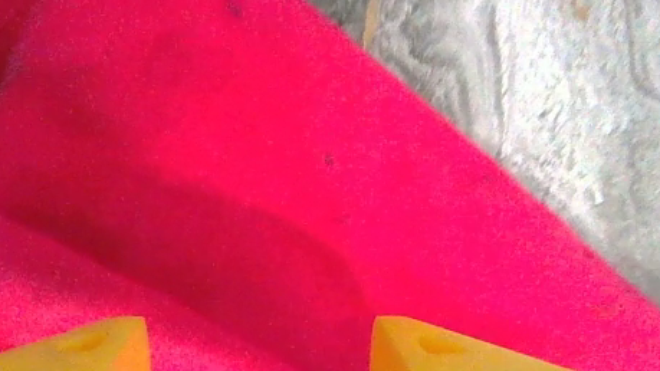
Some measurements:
1. how far forward along the tool axis is the red cloth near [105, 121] relative to the finger tips
31 mm
2. Left or right of the claw is the red cloth?
left
